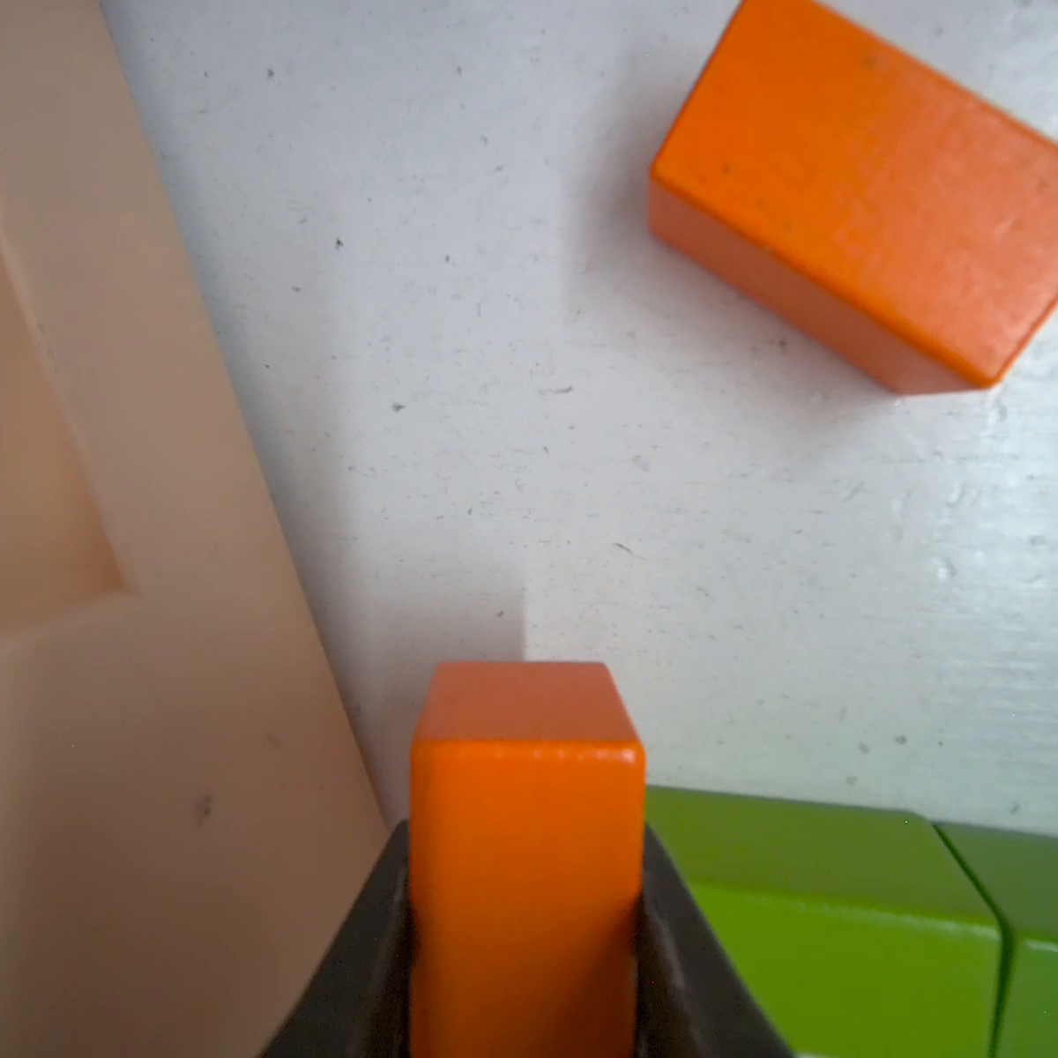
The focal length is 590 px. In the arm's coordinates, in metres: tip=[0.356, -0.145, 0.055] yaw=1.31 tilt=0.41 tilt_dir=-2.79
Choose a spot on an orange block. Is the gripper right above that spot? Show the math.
Orange block: at (524, 826)
Where the gripper would land: (517, 854)
Gap right in the image ≈ 0.006 m
Gap up in the image ≈ 0.017 m
Image right, in the arm's axes = (cos(yaw), sin(yaw)) = (cos(1.31), sin(1.31)) = (0.258, 0.966)
Image up, in the arm's axes = (-sin(yaw), cos(yaw)) = (-0.966, 0.258)
Move = gap right × image right + gap up × image up = 0.006 × (0.258, 0.966) + 0.017 × (-0.966, 0.258) = (-0.015, 0.010) m
Target = tip + move = (0.356, -0.145) + (-0.015, 0.010) = (0.341, -0.135) m
Distance to move = √((-0.015)² + 0.010²) = 0.018 m
Lined up (within 0.02 m)? 0.018 < 0.02, so yes
